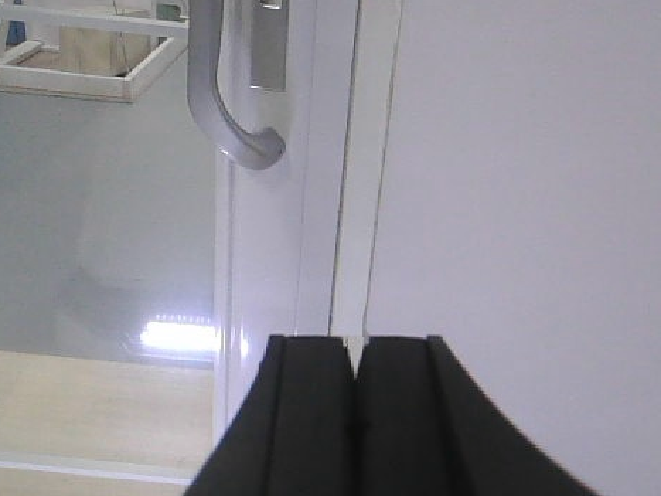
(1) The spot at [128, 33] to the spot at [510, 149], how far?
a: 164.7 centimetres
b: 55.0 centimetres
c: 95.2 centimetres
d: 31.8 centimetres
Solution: d
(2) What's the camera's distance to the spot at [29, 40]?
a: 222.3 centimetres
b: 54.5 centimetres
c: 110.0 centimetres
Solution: b
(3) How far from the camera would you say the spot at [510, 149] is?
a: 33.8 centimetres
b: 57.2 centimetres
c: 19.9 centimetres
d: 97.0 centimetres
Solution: b
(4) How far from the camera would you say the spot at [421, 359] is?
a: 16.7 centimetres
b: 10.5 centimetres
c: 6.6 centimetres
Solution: b
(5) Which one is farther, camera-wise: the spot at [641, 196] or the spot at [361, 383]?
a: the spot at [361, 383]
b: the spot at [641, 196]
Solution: b
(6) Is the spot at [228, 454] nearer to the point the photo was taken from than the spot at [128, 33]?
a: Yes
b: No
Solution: a
